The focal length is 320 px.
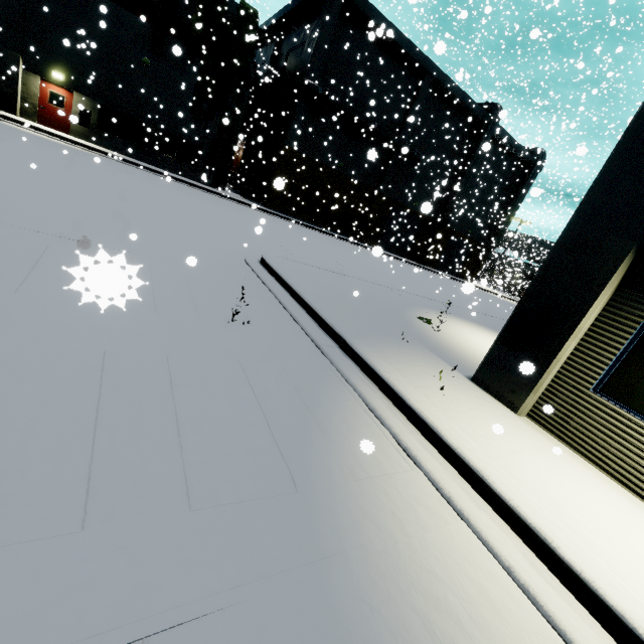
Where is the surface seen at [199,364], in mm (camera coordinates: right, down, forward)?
(-1377, 482, 3627)

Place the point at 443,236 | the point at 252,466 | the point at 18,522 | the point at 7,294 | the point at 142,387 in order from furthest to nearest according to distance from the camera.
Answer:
the point at 443,236, the point at 7,294, the point at 142,387, the point at 252,466, the point at 18,522

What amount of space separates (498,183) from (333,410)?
4363 centimetres

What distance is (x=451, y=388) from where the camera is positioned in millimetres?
5109

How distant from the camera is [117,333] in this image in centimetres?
359

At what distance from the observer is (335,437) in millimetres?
3375

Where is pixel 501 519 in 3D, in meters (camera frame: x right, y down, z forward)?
(1.70, 1.88, 3.05)

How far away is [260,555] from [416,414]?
2551 millimetres

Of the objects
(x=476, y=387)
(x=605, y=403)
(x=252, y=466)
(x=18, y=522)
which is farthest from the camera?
(x=476, y=387)

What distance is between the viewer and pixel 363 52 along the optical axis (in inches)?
983

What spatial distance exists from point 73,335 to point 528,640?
4536 mm

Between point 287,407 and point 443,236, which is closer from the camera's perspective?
point 287,407

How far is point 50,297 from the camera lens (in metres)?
3.73

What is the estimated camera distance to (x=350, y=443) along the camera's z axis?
337cm

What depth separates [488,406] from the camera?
199 inches

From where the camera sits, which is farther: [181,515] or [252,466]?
[252,466]

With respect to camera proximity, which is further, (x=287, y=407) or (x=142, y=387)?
(x=287, y=407)

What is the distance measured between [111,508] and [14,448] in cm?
76

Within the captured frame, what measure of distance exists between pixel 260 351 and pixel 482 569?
3.24 meters

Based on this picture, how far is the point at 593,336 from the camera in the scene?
4684 millimetres

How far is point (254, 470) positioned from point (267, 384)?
1259mm

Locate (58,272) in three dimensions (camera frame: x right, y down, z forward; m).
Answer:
(-3.53, -0.67, 4.32)

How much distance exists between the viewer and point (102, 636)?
146 cm
